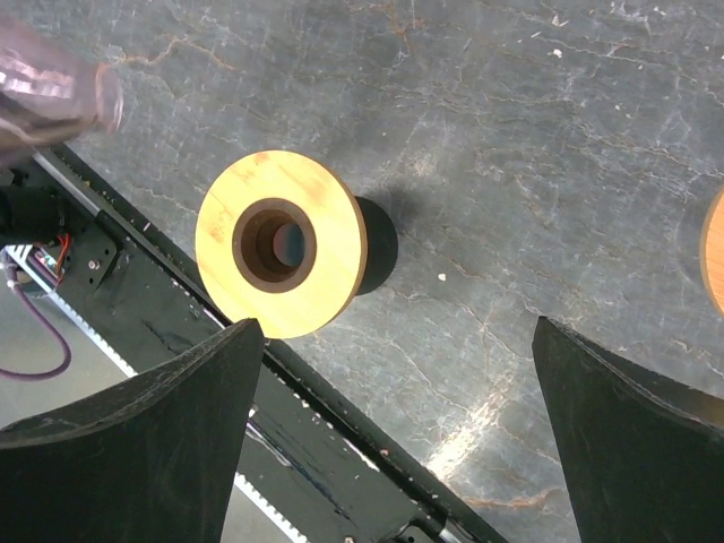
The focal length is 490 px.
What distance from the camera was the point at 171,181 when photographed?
52.3cm

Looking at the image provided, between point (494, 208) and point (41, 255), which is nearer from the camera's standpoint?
point (494, 208)

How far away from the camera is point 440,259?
1.390ft

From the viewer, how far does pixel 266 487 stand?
0.504 metres

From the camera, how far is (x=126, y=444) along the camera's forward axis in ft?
0.262

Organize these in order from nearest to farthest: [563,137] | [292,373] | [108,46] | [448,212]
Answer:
[563,137] < [448,212] < [292,373] < [108,46]

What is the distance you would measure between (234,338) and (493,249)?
31.4 cm

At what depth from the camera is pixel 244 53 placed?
47.9 centimetres

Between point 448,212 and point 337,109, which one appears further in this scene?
point 337,109

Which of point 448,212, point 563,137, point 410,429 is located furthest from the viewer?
point 410,429

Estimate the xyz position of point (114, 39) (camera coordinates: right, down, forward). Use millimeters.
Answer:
(-260, -246, 535)

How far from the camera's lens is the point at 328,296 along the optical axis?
306mm

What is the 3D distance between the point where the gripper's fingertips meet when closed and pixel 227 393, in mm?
52

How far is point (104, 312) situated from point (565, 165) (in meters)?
0.503

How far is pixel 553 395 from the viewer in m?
0.127

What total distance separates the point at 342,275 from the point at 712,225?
0.660 ft

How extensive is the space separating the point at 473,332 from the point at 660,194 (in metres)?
0.184

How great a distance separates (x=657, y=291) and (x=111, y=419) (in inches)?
15.36

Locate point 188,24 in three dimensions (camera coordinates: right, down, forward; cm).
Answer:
(-17.2, -24.7, 50.0)

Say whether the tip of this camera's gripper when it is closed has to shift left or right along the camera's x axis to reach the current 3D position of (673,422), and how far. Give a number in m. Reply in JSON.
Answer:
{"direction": "right", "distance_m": 0.037}

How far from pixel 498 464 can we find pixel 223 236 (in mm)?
299

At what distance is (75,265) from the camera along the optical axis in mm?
570

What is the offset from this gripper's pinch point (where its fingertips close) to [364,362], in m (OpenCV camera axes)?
(-0.007, 0.067, 0.309)

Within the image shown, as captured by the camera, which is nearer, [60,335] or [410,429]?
[410,429]

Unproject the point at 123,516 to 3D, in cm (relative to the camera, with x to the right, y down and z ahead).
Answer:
(-3.7, 3.9, 8.0)

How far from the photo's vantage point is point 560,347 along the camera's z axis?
0.123 metres

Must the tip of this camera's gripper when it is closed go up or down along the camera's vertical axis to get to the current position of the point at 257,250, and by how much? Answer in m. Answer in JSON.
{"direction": "up", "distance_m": 0.032}
